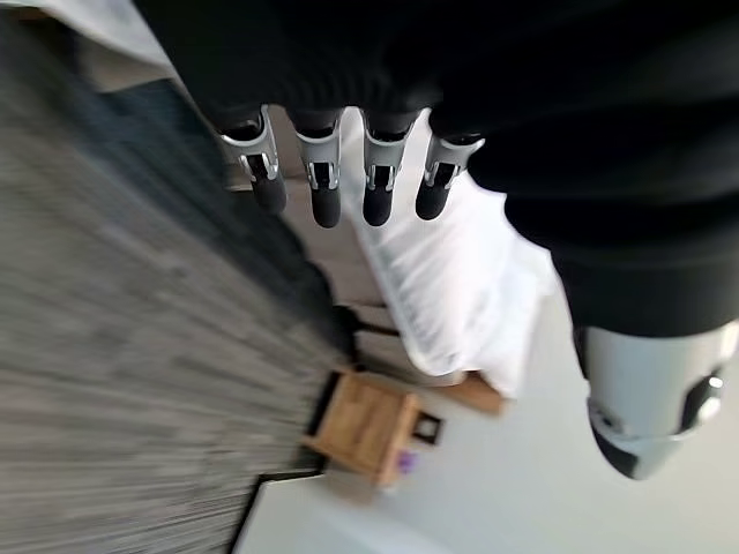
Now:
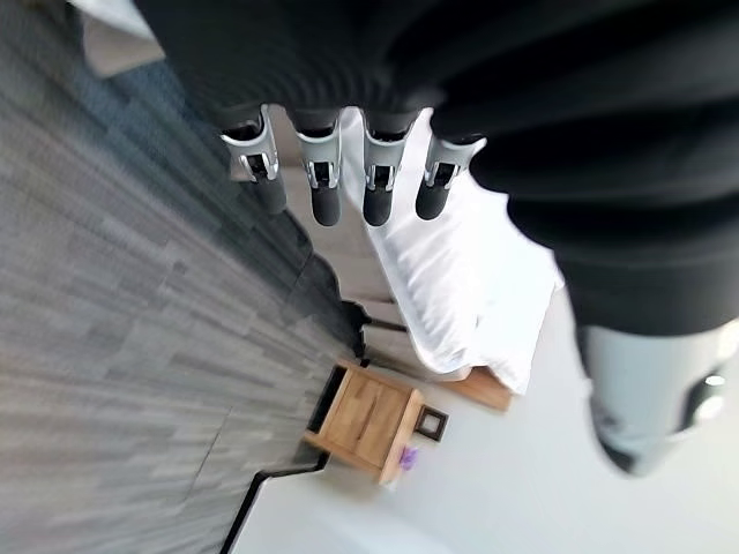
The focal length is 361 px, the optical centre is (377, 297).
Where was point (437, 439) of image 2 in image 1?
[433, 442]
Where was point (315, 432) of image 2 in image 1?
[313, 435]
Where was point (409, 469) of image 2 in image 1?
[407, 472]
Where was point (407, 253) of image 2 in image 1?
[400, 258]
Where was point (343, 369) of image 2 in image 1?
[338, 374]
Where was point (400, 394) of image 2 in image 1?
[395, 398]
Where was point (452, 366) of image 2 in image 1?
[445, 369]
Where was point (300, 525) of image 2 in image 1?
[298, 529]
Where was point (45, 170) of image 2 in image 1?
[50, 179]
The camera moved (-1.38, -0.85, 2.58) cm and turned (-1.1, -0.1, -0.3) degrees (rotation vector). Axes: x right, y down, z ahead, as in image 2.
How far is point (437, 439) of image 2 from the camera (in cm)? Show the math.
Same point in image 1: (433, 442)
Lens distortion: small
With the camera's turn undone = (433, 442) rotated by (1.1, 0.1, 0.3) degrees = (432, 434)
Shift in x = 432 - 437 = -5 px, too small to triangulate
Depth by eye ≈ 172.5 cm
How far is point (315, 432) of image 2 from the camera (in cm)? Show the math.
Same point in image 1: (313, 435)
Lens distortion: small
With the camera's turn undone = (313, 435) rotated by (1.1, 0.1, 0.3) degrees = (313, 427)
Shift in y = 427 - 432 = -5 px, too small to triangulate
Depth by eye ≈ 169.7 cm
